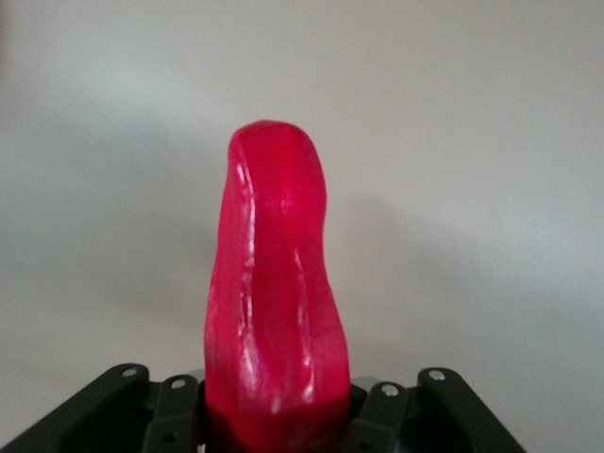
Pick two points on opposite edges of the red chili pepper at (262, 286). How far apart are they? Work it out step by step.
Real size ≈ 3.7 cm
Edge pixels: (210, 286), (328, 286)
Apparent size = 328 - 210 = 118 px
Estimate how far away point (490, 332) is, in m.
0.25
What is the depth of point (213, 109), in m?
0.25
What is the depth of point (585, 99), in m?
0.23
